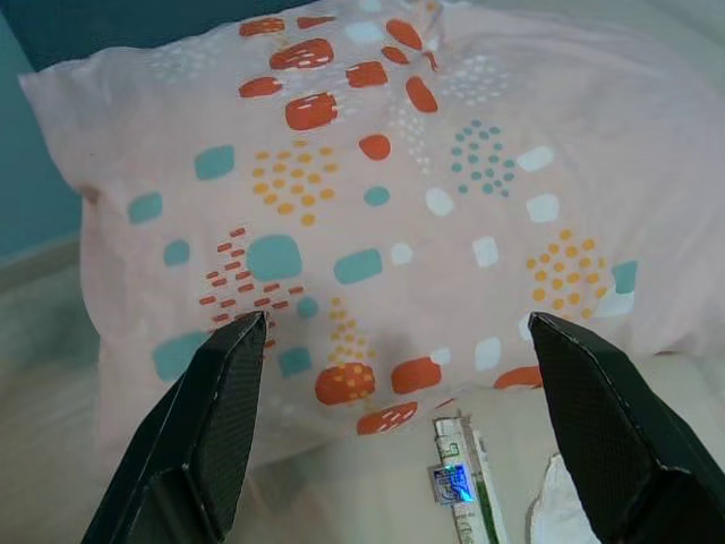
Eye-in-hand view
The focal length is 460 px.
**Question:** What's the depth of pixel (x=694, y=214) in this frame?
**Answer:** 33 centimeters

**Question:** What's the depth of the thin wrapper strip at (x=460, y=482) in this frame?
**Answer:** 33 centimeters

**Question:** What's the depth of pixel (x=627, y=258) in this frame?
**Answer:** 31 centimeters

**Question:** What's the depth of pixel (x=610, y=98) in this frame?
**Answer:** 36 centimeters

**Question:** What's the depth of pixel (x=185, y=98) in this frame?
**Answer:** 32 centimeters

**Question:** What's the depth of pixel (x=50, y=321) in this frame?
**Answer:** 85 centimeters

